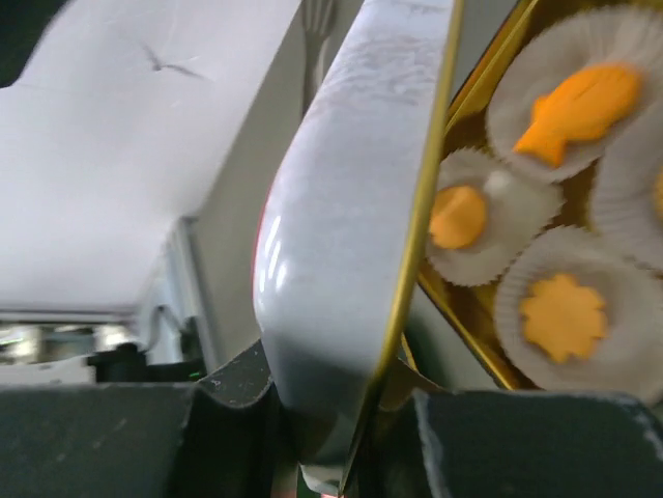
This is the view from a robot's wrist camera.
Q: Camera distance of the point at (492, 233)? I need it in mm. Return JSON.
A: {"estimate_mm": 238}
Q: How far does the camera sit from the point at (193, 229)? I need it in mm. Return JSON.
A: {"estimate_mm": 721}
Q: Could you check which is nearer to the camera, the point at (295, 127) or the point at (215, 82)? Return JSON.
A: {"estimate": "point at (295, 127)"}
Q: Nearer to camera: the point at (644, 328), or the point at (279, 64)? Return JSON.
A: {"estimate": "point at (644, 328)"}
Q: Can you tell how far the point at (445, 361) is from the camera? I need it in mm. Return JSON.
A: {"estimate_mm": 277}
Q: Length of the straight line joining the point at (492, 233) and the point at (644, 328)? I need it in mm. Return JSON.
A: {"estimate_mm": 88}
